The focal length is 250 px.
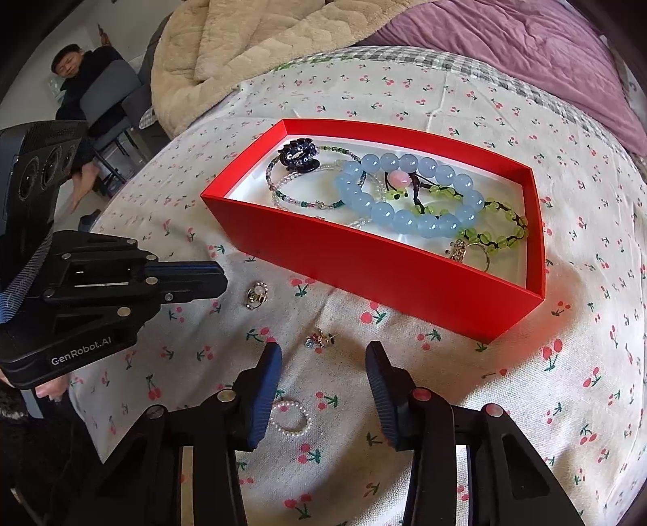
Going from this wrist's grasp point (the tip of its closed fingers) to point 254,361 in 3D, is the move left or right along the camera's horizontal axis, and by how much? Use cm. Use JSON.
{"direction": "left", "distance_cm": 4.0}

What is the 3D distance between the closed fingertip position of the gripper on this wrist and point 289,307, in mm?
35

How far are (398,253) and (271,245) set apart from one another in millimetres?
78

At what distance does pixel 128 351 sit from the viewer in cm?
14.2

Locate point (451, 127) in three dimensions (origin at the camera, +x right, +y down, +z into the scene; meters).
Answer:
(0.132, -0.164, 0.196)

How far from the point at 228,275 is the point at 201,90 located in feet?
1.93

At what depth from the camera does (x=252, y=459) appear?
0.330 ft

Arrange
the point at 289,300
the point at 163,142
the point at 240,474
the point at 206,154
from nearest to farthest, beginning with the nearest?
the point at 240,474
the point at 289,300
the point at 206,154
the point at 163,142

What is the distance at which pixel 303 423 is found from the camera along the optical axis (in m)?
0.11

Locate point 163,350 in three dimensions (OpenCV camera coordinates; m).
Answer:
(-0.110, 0.045, 0.141)

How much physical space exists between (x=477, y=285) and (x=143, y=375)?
20.0 centimetres

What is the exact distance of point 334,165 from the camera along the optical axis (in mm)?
145

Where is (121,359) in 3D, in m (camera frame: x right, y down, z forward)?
(-0.158, 0.058, 0.140)

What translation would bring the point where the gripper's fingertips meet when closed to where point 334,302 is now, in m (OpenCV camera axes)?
(0.005, -0.027, 0.012)

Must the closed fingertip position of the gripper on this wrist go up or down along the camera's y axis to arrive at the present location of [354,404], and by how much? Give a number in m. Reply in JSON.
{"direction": "down", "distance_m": 0.023}

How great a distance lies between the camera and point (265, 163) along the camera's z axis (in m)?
0.15

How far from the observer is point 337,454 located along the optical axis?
0.10 m

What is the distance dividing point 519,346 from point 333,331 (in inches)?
4.07

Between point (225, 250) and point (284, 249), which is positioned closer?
point (284, 249)

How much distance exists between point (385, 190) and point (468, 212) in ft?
0.15

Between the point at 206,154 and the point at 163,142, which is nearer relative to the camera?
the point at 206,154

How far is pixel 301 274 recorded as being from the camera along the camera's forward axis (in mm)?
153

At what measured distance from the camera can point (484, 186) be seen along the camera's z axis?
112 millimetres

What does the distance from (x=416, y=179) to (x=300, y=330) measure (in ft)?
0.35

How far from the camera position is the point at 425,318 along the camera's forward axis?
123 mm

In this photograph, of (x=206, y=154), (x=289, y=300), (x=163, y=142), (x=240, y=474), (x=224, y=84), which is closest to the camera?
(x=240, y=474)
